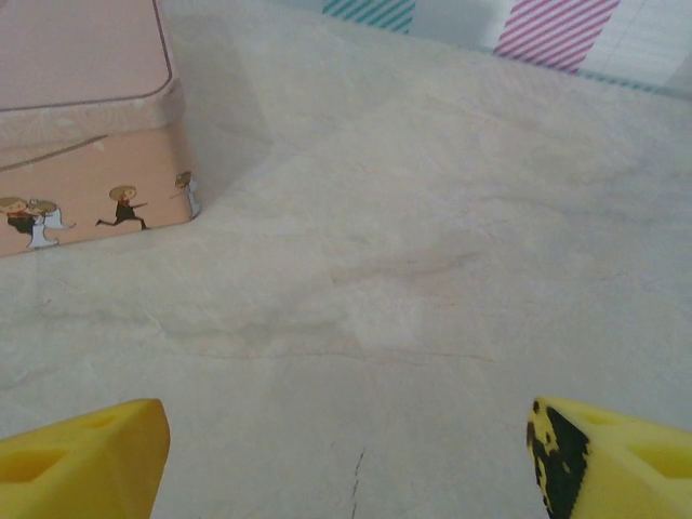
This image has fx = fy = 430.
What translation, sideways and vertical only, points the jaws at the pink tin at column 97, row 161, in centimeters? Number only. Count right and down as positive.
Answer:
-11.3, -2.8
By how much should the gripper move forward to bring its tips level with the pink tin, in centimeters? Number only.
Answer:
12.3
